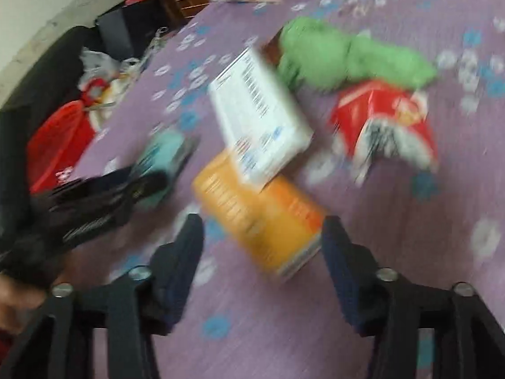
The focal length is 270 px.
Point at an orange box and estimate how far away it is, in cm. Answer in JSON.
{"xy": [275, 224], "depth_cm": 16.3}
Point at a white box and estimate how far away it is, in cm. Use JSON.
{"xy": [265, 129], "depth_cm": 17.7}
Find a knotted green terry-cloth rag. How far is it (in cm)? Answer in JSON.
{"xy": [322, 57], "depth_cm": 20.8}
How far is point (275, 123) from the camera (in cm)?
17.5
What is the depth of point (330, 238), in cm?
9.8
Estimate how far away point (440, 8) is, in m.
0.265
